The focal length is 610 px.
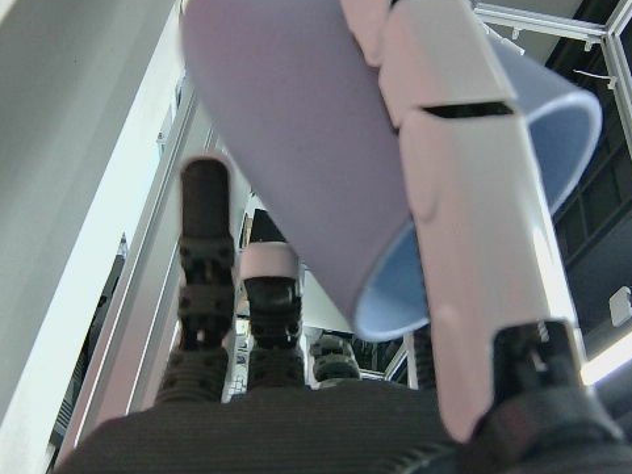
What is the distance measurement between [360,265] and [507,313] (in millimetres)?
108

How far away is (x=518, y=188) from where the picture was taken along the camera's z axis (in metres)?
0.109

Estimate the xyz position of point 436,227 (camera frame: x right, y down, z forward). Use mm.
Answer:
(22, -2, 111)

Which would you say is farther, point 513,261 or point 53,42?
point 53,42

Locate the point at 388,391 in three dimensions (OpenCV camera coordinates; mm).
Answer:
(17, 36, 144)

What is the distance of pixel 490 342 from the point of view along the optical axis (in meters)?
0.102

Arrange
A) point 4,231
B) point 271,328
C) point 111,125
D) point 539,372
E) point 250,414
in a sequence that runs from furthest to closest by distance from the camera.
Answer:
point 111,125 → point 4,231 → point 271,328 → point 250,414 → point 539,372

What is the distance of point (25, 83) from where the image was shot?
0.597 m

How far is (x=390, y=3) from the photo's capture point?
7.73 inches

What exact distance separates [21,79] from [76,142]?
0.161 meters

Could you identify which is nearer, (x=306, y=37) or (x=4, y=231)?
(x=306, y=37)

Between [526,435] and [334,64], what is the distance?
160 mm

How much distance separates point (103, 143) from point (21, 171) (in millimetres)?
227

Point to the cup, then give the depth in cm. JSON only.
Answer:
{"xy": [308, 158], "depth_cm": 22.5}

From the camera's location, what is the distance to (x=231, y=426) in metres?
0.129

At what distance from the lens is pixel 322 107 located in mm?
222

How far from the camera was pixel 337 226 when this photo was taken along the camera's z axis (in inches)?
8.49

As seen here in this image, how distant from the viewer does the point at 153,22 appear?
98.2cm
